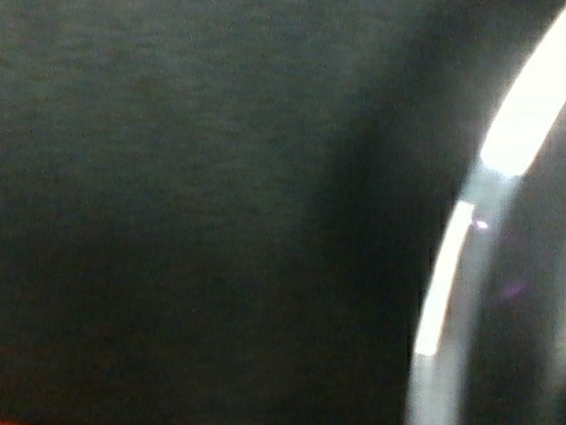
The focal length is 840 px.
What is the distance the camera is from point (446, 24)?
0.513 feet

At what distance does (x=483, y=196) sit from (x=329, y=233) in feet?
0.138

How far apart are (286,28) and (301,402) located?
2.76 inches

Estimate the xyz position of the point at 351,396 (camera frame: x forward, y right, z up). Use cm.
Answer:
(15.9, 1.3, -3.5)

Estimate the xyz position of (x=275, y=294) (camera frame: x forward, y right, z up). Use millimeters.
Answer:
(158, -1, -16)

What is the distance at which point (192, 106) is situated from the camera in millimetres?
156

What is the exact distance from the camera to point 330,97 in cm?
15.7

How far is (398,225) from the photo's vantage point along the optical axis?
0.518 feet

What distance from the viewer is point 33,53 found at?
0.504 feet

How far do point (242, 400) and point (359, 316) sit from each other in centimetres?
2.7

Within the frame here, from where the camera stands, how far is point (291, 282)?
15.8 centimetres

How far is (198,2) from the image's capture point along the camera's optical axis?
0.155 m

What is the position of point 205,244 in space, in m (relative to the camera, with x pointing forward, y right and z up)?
(0.157, -0.015, -0.006)

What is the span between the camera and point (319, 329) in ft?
0.519

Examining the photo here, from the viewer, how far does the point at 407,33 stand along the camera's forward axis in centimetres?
15.6

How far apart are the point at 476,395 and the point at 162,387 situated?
5.8 cm

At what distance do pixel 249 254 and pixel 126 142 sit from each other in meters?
0.031

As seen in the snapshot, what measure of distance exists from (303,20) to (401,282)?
0.172ft
